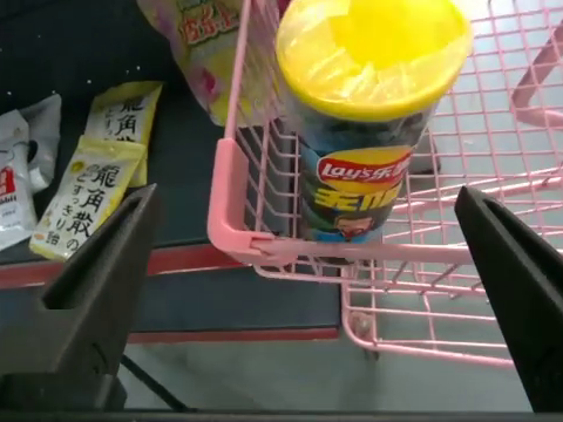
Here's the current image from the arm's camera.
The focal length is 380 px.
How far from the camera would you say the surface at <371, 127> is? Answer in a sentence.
From the lens, the surface at <371, 127> is about 5.5 in away.

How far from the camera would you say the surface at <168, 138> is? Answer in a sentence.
From the lens, the surface at <168, 138> is about 22.7 in away.

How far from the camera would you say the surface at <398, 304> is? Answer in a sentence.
From the lens, the surface at <398, 304> is about 34.5 in away.

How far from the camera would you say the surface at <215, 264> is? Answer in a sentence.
From the lens, the surface at <215, 264> is about 19.7 in away.

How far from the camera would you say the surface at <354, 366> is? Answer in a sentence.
From the lens, the surface at <354, 366> is about 33.5 in away.

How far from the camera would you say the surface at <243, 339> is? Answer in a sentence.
From the lens, the surface at <243, 339> is about 34.3 in away.

